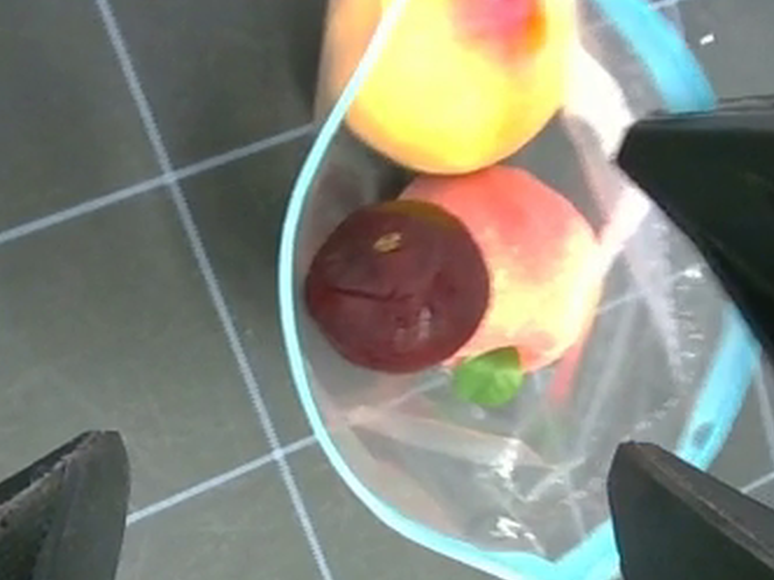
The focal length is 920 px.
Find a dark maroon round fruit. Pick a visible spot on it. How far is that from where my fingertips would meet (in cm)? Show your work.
Where the fingertips would meet: pixel (368, 464), depth ~ 14.9 cm
Dark maroon round fruit: pixel (399, 278), depth ~ 24.8 cm
Ahead = object depth - fingertip depth = 24.8 - 14.9 = 9.9 cm
Right of the fingertips ~ 0.6 cm
Down from the fingertips ~ -3.8 cm
Total distance = sqrt(ahead**2 + right**2 + down**2) = sqrt(9.9**2 + 0.6**2 + (-3.8)**2) = 10.6 cm
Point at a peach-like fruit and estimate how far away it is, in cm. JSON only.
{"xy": [462, 89], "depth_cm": 25.6}
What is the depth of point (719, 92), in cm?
38.1
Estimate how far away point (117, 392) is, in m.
0.322
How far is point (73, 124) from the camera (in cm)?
30.3
